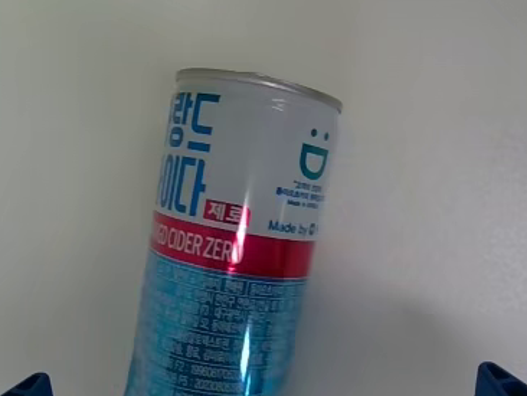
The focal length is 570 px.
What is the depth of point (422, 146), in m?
0.170
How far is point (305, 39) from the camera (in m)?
0.180
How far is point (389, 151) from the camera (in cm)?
17.3
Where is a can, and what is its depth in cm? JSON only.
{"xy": [242, 185], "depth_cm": 15.3}
